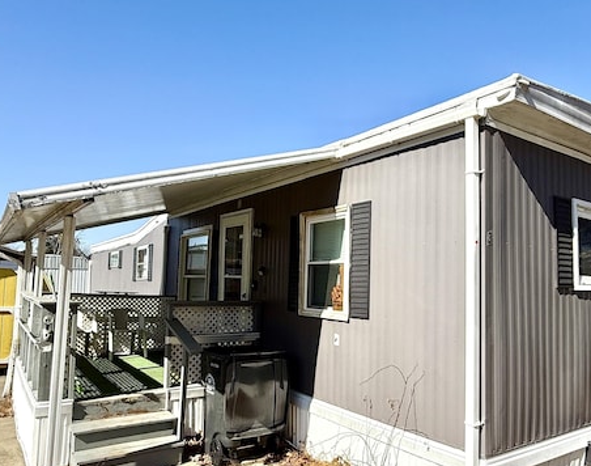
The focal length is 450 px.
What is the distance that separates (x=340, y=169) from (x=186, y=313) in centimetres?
243

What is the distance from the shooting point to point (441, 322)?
11.4ft

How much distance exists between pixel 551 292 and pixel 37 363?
17.2 ft

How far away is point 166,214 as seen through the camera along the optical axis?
9.40 meters

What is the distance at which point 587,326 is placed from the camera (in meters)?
4.00

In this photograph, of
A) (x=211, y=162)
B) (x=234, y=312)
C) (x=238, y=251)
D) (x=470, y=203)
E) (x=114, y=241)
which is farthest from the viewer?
(x=114, y=241)

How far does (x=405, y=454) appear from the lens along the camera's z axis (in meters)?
3.58

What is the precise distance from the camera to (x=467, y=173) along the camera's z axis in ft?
10.9

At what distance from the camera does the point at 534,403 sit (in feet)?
11.4

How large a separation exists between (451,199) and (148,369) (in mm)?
5227

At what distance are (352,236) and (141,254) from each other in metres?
7.72

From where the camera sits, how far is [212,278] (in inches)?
294

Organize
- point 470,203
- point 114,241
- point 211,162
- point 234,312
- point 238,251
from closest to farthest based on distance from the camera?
point 470,203 → point 211,162 → point 234,312 → point 238,251 → point 114,241

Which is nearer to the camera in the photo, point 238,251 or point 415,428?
point 415,428

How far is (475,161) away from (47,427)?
14.6ft

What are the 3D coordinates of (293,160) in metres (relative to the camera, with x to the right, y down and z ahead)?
(-0.01, -0.75, 4.69)

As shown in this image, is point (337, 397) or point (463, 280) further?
point (337, 397)

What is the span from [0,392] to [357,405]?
7017 millimetres

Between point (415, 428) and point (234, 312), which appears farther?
point (234, 312)

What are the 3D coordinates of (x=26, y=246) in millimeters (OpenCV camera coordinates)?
(-4596, 254, 8189)

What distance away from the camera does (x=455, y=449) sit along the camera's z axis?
320cm

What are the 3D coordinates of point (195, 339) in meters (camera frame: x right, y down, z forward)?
(-1.11, 1.20, 5.08)

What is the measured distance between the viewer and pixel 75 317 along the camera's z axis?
16.0 feet
